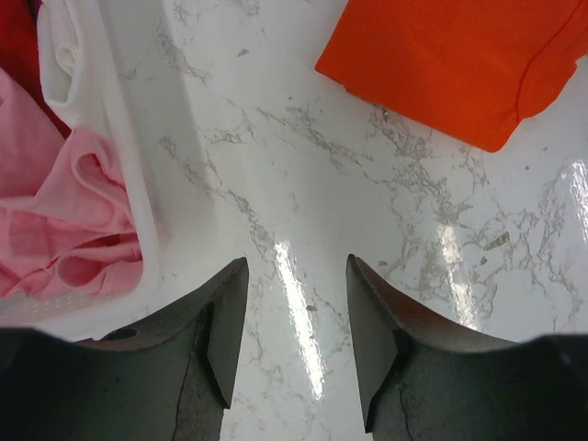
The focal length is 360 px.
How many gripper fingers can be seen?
Two gripper fingers can be seen.
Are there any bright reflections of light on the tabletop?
Yes, bright streaks of light reflect off the shiny tabletop.
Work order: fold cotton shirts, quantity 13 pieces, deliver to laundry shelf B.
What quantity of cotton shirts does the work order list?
13 pieces
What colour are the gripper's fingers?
The gripper's fingers are black.
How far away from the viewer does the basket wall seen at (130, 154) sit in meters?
0.239
